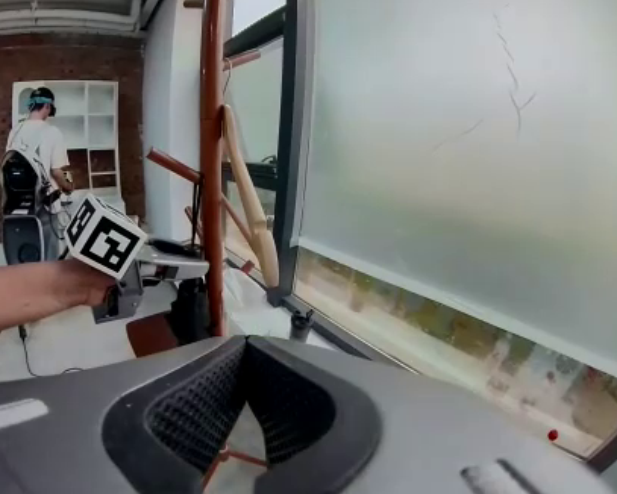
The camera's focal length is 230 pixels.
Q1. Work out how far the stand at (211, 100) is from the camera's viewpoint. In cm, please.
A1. I'd say 26 centimetres.

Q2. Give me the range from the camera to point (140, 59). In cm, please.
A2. About 154 centimetres.

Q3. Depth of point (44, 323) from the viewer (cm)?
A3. Depth: 98 centimetres.

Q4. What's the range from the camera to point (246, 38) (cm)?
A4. Point (246, 38) sits about 99 centimetres away.

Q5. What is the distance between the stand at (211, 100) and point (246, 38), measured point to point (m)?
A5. I get 1.25 metres.

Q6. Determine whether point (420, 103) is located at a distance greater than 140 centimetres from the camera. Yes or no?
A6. no

